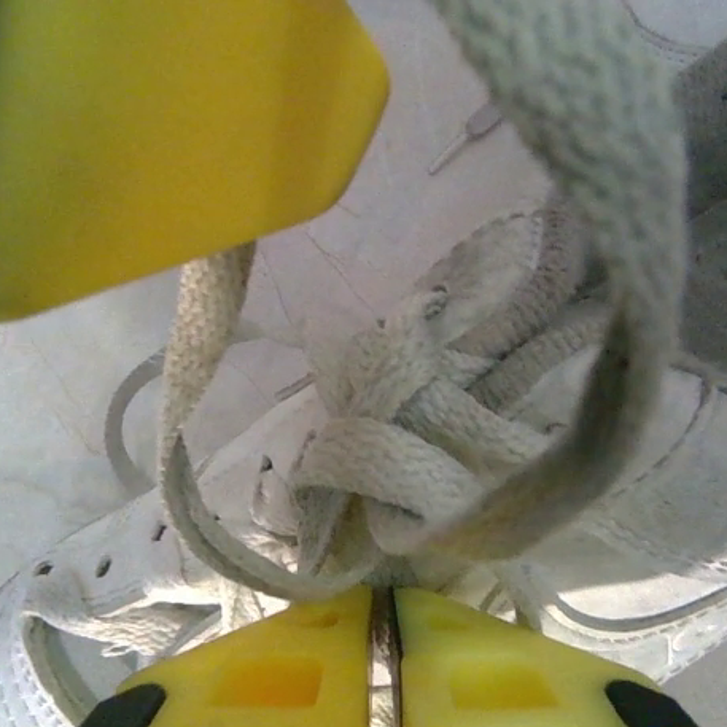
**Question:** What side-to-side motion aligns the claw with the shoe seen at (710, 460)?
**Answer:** Around 39 mm right.

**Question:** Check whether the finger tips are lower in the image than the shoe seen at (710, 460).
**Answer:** Yes.

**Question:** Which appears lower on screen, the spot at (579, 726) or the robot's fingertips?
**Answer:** In the picture, the spot at (579, 726) appears lower than the robot's fingertips.

